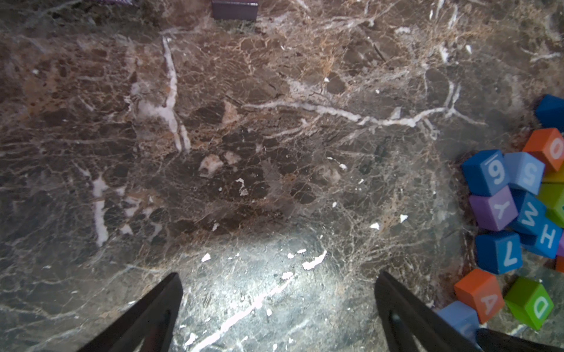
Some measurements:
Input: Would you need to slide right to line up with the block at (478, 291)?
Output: yes
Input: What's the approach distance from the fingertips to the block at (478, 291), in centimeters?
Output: 4.3 centimeters
